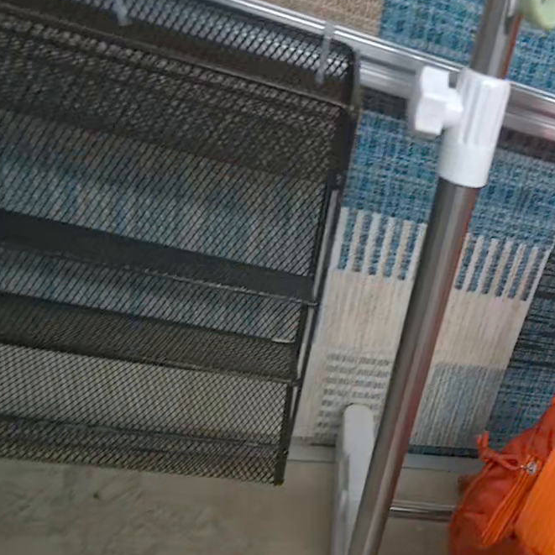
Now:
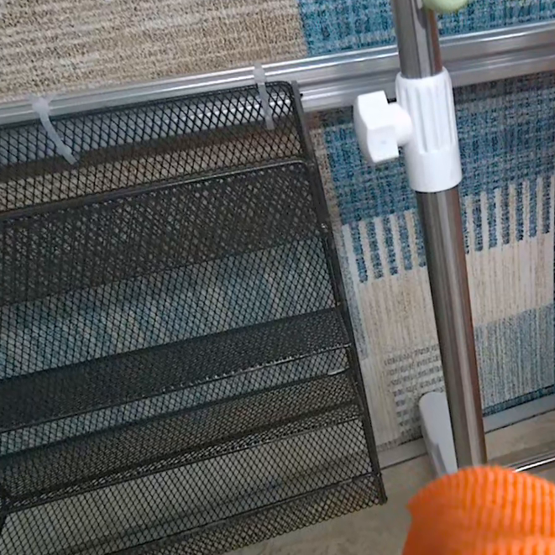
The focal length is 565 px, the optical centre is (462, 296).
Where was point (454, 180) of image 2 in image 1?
[479, 181]
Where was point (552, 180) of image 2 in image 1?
[546, 253]
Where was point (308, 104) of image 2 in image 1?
[362, 76]
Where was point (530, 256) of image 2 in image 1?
[500, 316]
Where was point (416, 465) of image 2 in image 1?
[320, 469]
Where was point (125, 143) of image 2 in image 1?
[179, 31]
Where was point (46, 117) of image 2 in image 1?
out of view
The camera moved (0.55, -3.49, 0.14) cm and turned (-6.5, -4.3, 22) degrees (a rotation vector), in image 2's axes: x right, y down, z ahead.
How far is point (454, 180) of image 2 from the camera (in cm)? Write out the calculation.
Same point in image 1: (479, 181)
Lens distortion: small, but non-square pixels can throw off triangulation
Depth: about 27.4 cm
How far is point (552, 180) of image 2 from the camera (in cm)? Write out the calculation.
Same point in image 1: (546, 253)
Lens distortion: small, but non-square pixels can throw off triangulation
Depth: about 55.6 cm
